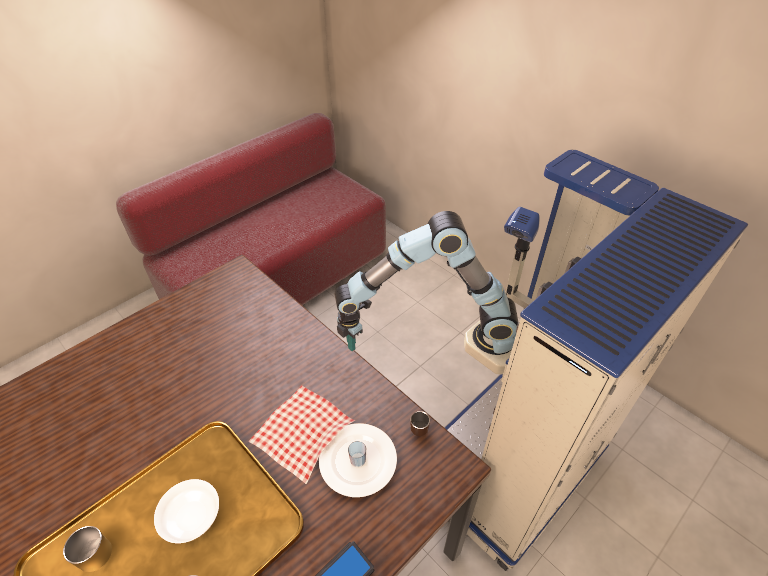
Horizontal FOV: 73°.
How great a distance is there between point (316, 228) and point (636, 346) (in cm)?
214.8

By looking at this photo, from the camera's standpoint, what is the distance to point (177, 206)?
108.07 inches

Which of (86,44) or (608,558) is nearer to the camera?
(608,558)

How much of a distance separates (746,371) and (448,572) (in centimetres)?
161.9

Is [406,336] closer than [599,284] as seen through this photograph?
No

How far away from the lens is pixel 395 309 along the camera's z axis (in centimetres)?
321.9

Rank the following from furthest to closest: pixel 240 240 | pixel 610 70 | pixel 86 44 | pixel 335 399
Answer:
pixel 240 240 > pixel 86 44 > pixel 610 70 > pixel 335 399

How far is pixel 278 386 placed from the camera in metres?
1.94

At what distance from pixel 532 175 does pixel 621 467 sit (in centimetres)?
151.3

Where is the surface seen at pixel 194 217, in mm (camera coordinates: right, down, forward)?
(-1053, -392, 2857)

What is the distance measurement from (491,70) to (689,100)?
3.040 ft

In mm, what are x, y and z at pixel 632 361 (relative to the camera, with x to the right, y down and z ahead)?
(558, 165, 1156)

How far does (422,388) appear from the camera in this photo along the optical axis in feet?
9.22

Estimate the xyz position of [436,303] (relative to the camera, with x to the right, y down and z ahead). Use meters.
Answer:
(0.332, 0.098, 3.253)

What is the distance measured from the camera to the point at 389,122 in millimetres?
3281

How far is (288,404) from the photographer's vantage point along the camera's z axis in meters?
1.88

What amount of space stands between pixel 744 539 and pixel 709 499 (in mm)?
191

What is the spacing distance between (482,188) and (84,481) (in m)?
2.35

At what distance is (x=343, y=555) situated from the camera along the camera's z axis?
4.721ft

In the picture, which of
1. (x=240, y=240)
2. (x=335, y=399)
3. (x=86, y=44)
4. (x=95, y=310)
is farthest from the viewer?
(x=95, y=310)

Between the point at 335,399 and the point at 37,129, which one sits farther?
the point at 37,129

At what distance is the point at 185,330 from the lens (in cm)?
213.1

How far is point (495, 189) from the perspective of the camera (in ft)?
9.54
